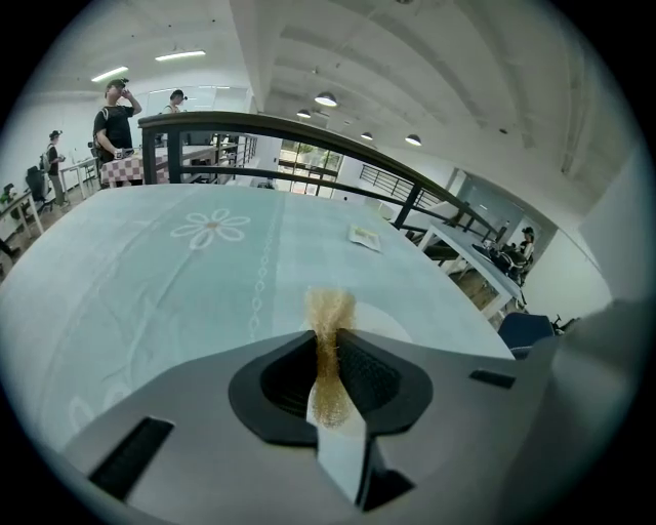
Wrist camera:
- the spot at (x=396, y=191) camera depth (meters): 5.41
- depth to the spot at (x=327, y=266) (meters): 0.26
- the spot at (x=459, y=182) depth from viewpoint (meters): 3.65
